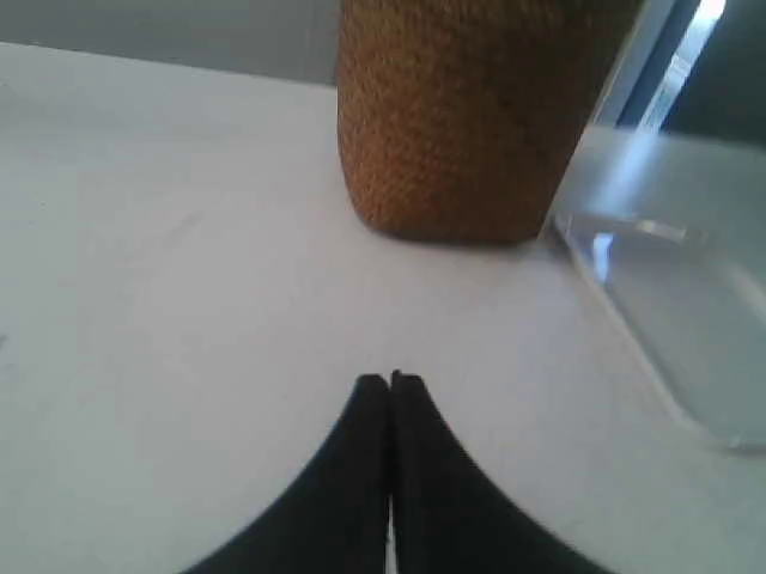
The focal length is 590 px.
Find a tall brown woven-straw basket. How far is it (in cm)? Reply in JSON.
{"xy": [467, 96], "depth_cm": 38.2}
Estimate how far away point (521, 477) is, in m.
0.298
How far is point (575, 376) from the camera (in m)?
0.377
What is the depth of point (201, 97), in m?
0.615
